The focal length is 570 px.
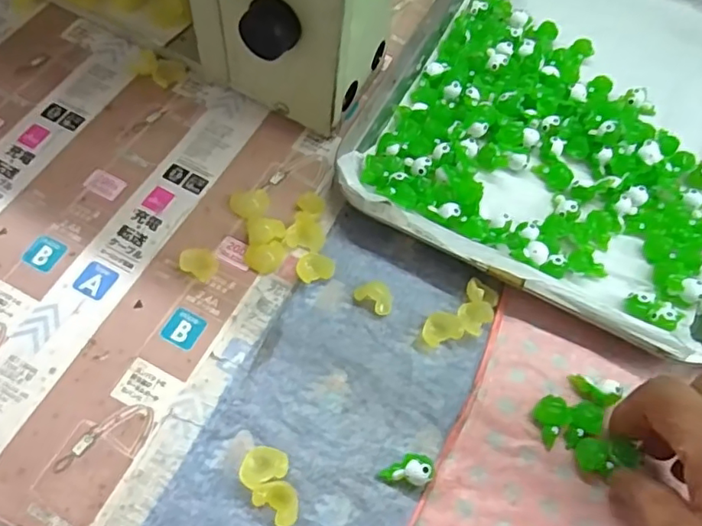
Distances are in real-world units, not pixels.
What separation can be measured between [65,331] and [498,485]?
24.8cm

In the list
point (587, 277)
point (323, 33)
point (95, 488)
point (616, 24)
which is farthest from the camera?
point (616, 24)

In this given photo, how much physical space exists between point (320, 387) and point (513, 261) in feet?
0.430

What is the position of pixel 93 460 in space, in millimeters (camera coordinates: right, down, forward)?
(-129, 99, 288)

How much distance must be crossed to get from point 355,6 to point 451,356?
20.0 cm

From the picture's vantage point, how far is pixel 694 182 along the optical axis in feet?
1.300

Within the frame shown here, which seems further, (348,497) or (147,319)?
(147,319)

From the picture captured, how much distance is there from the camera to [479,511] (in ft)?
0.963

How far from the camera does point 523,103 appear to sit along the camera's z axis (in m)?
0.401

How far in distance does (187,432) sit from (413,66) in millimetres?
283

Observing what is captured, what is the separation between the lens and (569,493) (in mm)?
305

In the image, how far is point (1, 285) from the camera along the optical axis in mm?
326

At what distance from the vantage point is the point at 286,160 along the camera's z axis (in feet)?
1.258

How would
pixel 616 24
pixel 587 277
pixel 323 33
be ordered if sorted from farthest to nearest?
pixel 616 24, pixel 587 277, pixel 323 33

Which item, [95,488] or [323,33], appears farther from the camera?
[323,33]

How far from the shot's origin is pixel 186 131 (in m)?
0.387

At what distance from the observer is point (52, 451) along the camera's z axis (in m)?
0.288

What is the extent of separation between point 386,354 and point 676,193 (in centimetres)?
22.5

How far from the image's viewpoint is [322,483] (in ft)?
0.953

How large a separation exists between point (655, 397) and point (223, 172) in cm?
27.7

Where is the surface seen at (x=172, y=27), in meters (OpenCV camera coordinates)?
(-0.127, -0.167, 0.409)

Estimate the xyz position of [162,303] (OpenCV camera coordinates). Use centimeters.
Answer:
(-10.8, 2.3, 32.7)

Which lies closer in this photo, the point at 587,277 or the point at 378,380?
the point at 378,380
